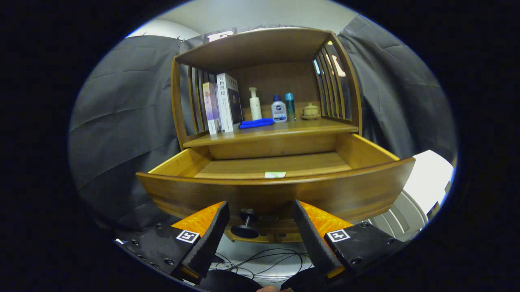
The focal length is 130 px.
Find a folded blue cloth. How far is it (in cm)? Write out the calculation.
Pixel: (256, 123)
Edges: (239, 125), (274, 121)
Span in the image = sqrt((274 - 239)^2 + (125 - 121)^2) = 35 px
Physical span: about 13.5 cm
Distance = focal length * physical span / span in the image = 130 * 13.5 / 35 = 50.1 cm
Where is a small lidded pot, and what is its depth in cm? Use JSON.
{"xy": [310, 110], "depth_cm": 50.8}
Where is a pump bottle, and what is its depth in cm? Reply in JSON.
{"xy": [254, 104], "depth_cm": 52.8}
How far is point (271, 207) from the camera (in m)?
0.14
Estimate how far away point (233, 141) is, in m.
0.34
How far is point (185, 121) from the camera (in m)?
0.82
